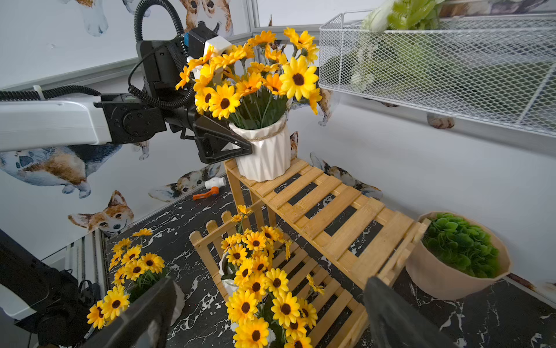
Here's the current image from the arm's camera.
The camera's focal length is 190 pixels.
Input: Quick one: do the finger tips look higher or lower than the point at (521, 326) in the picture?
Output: higher
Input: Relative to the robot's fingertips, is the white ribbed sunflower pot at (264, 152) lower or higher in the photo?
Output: higher
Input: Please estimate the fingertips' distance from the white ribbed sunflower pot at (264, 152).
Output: around 19.4 cm
